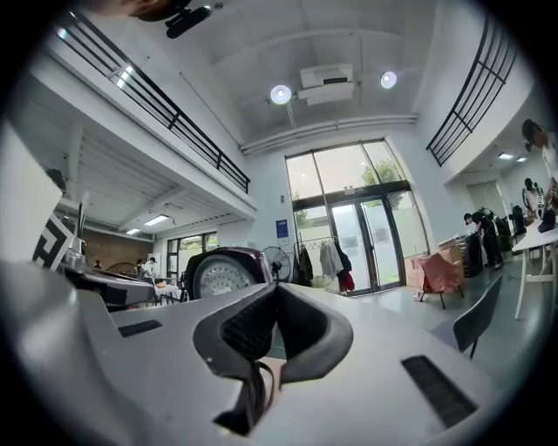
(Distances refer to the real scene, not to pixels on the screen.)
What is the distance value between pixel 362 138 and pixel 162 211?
6.472 meters

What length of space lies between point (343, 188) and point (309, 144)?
181.5 centimetres

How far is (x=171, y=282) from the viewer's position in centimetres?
419.5

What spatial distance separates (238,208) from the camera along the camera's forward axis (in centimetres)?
293.9

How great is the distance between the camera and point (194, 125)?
2.013 meters

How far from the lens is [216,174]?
7.244 ft

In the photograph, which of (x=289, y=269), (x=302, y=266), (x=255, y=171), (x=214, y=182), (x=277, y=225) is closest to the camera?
(x=214, y=182)

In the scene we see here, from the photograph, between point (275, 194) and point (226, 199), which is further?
point (275, 194)

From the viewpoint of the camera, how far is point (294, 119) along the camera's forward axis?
3811mm

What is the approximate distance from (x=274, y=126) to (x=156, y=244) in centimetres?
714.1

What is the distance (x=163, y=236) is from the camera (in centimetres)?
485.4

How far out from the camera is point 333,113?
3539mm

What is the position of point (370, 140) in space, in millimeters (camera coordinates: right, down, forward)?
(3116, -2714, 3510)

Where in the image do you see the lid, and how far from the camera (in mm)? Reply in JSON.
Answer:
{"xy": [226, 272], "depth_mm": 275}

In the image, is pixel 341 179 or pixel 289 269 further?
pixel 341 179

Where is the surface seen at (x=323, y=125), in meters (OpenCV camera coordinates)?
(1.366, -2.876, 3.368)

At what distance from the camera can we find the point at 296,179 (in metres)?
3.895

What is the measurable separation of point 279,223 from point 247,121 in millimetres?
3672
